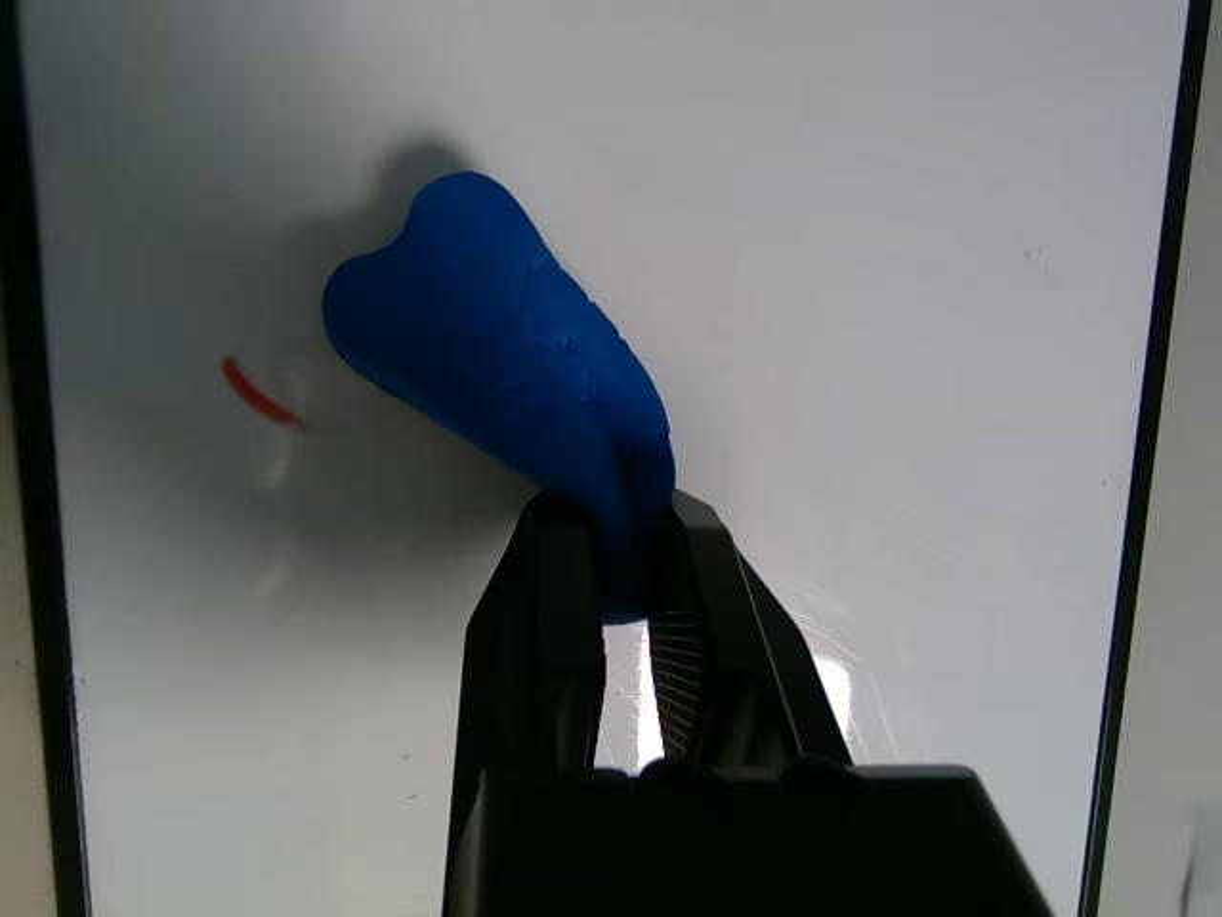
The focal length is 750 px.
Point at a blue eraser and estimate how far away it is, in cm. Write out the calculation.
Pixel: (506, 383)
Opposite edges: (393, 243), (663, 513)
Span in the image = sqrt((663 - 393)^2 + (513 - 243)^2) = 382 px
Physical span ≈ 6.0 cm
Distance = focal length * physical span / span in the image = 750 * 6.0 / 382 = 11.8 cm
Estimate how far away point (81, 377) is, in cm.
12.4
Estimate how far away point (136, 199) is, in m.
0.12
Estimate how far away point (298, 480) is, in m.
0.14
